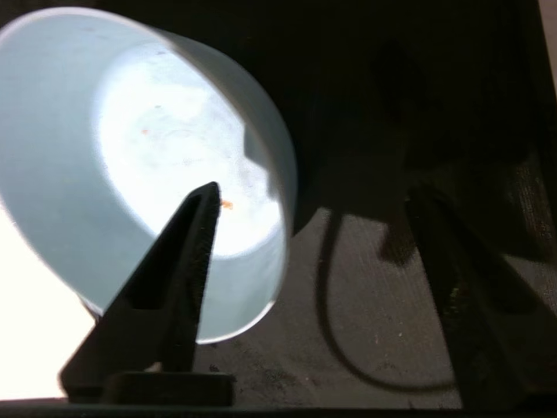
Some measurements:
Input: In this photo, does the spot at pixel column 390, row 224 lie less than 10cm from the point the shot was taken from?
Output: Nope
Input: distance from camera to the spot at pixel column 320, row 365?
Output: 19.4cm
Input: How far is the spot at pixel column 67, row 261 from where the picture was taken?
Output: 17.0cm
Input: What's the distance to the spot at pixel column 497, row 129 from the camera position?
Output: 12.4cm
Input: depth check: the spot at pixel column 138, row 215 vs the spot at pixel column 324, row 60, which is farther
Output: The spot at pixel column 138, row 215
Input: camera to the spot at pixel column 542, row 268 distance pls
Output: 13.8cm
